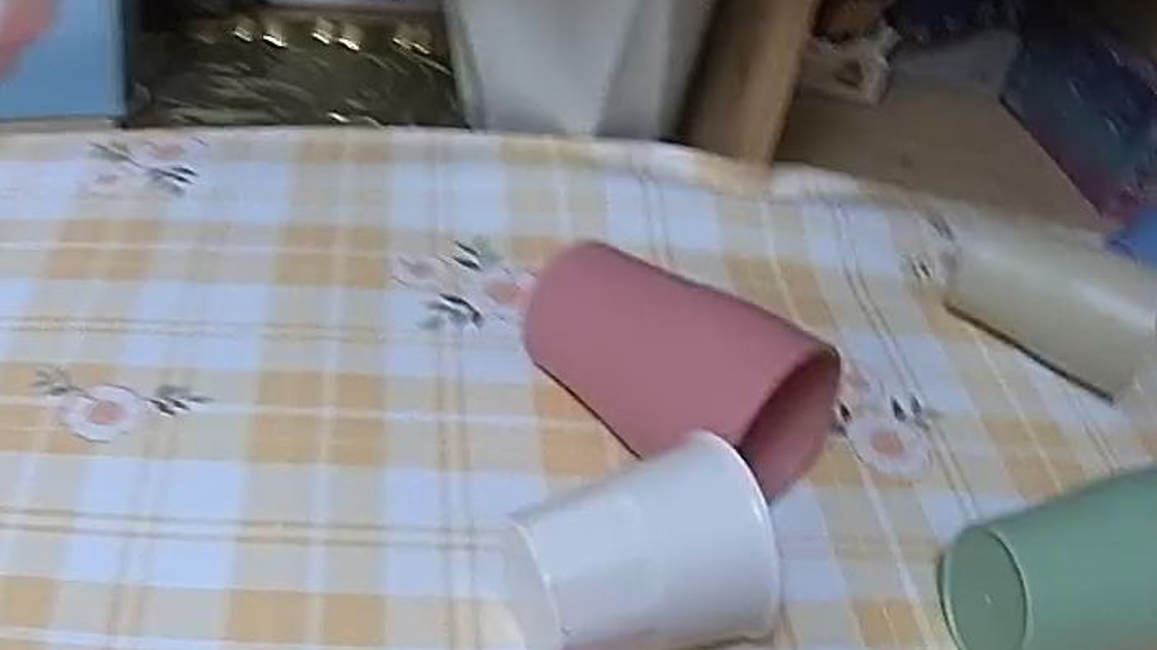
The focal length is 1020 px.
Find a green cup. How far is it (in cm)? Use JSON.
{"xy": [1093, 570], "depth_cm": 29.1}
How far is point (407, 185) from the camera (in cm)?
48.6
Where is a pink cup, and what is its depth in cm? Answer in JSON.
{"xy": [678, 367], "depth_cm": 32.9}
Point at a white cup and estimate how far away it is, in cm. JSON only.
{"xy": [645, 557], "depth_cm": 27.7}
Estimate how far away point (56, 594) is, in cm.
30.1
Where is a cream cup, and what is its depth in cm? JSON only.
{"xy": [1052, 301], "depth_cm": 43.3}
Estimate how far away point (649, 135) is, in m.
0.54
